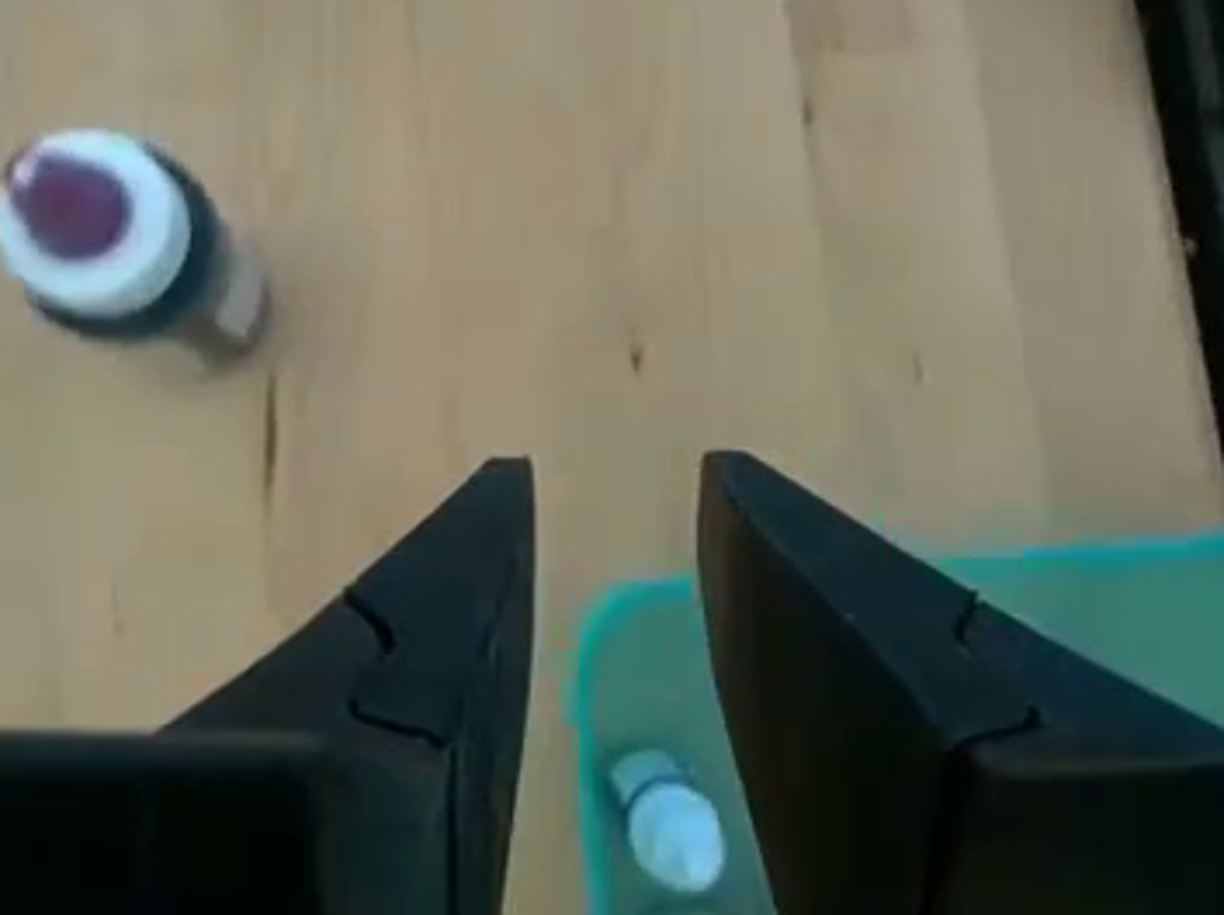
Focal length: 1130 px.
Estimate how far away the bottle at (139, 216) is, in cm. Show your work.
Physical span ≈ 3.2 cm
Opposite edges: (113, 340), (154, 147)
Span in the image = √((154 - 113)² + (340 - 147)²) = 197 px
Depth = focal length · physical span / span in the image = 1130 · 3.2 / 197 = 18.4 cm
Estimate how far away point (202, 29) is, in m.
0.274
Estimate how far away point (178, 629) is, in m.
0.251
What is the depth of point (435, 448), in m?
0.262
